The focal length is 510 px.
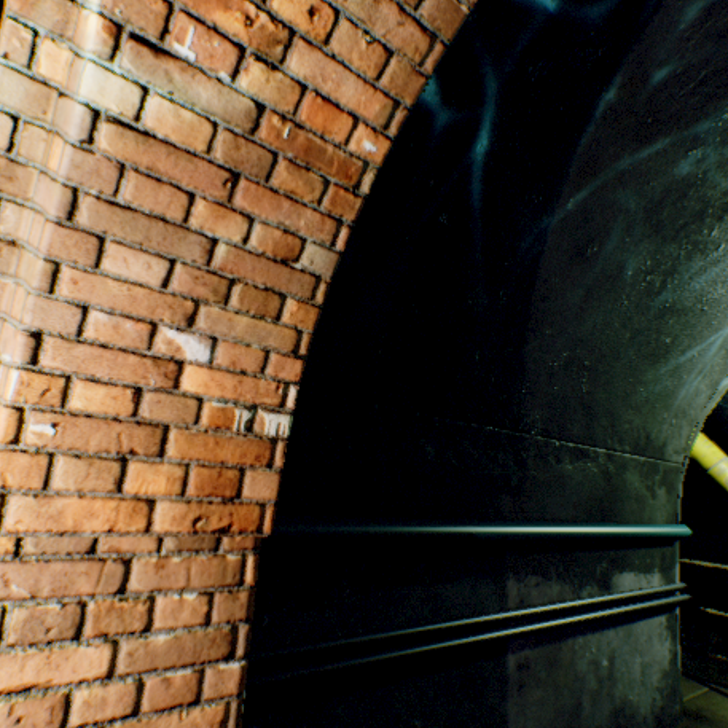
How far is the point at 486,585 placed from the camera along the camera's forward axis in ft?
9.98

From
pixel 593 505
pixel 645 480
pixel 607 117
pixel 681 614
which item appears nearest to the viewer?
pixel 607 117

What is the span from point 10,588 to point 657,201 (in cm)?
331

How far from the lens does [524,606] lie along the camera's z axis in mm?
3251

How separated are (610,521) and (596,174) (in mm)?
2730

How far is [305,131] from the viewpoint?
1.26 m

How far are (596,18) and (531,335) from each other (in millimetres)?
1595

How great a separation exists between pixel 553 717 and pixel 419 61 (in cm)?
385

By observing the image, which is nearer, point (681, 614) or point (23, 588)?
point (23, 588)

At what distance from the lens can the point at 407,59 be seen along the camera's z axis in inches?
49.5

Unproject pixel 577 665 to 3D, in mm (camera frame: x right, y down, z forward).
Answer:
(1503, 2126, 3548)

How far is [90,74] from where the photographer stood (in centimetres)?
102

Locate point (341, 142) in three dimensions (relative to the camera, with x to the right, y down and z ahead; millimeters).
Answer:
(-57, -563, 1314)

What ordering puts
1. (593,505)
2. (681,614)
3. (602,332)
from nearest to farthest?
(602,332)
(593,505)
(681,614)

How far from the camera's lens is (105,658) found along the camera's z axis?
46.5 inches

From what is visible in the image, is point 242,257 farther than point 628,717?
No

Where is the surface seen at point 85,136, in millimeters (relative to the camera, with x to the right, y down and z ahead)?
(-575, -468, 1059)

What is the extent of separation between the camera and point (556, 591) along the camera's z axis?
11.4 feet

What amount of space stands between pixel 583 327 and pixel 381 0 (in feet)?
8.66

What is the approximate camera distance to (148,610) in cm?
125

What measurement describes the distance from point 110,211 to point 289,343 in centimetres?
55

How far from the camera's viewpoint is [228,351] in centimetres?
136

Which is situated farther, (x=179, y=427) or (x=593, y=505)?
(x=593, y=505)
